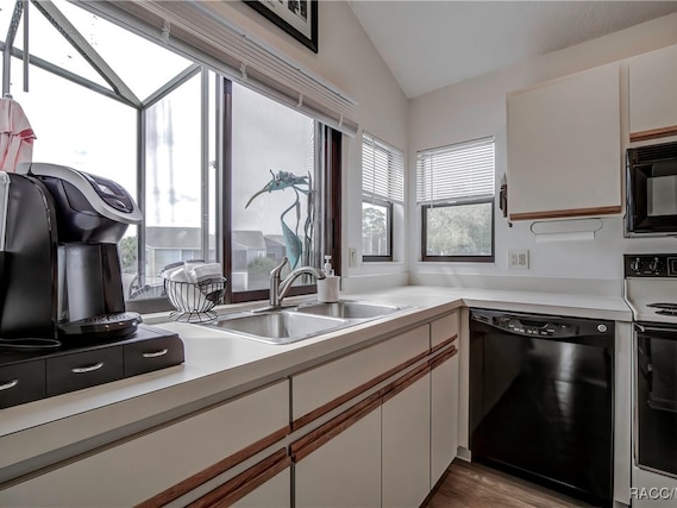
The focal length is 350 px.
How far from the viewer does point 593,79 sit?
5.89ft

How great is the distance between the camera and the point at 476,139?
2505mm

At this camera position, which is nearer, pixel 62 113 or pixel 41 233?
pixel 41 233

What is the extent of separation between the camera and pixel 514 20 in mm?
2088

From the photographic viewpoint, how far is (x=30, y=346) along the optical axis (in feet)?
1.96

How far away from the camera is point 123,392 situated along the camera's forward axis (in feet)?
1.95

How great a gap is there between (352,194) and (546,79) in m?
1.44

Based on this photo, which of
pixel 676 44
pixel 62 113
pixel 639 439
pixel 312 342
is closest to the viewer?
pixel 312 342

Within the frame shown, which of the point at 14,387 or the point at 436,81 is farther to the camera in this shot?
the point at 436,81

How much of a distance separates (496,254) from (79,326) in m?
2.38

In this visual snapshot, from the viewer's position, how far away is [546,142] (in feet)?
6.32

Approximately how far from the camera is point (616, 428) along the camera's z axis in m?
1.52

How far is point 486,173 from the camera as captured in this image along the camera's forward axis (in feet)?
8.18

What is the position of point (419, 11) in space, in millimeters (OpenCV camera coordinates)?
(491, -1472, 2124)

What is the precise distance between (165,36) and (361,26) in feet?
4.93

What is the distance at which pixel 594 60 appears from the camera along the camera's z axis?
6.89 ft

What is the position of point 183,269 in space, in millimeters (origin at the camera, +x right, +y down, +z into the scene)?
(-529, 53, 1194)

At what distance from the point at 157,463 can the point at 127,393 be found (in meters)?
0.14

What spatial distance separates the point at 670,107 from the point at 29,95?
2533mm

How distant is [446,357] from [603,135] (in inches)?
54.0

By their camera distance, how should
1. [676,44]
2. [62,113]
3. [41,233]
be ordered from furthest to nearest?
[676,44] → [62,113] → [41,233]

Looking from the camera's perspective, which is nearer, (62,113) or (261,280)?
(62,113)

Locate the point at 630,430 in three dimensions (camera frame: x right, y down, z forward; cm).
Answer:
(123, 74, 148)
